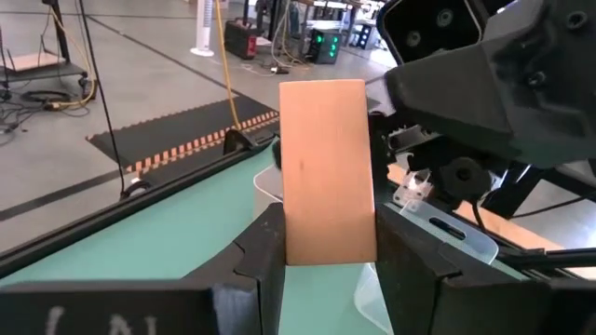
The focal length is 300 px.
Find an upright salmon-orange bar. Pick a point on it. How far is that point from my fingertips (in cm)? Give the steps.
Where the fingertips would meet: at (328, 223), depth ~ 11.0 cm
Upright salmon-orange bar: at (326, 167), depth ~ 9.9 cm
Forward = object depth - fingertip depth = 9.9 - 11.0 = -1.1 cm
Right of the fingertips ~ -0.2 cm
Down from the fingertips ~ -2.0 cm
Straight-line distance = sqrt(forward**2 + right**2 + down**2) = sqrt((-1.1)**2 + (-0.2)**2 + (-2.0)**2) = 2.3 cm
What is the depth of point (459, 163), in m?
0.158
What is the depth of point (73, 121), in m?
2.038
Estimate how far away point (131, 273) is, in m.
0.358
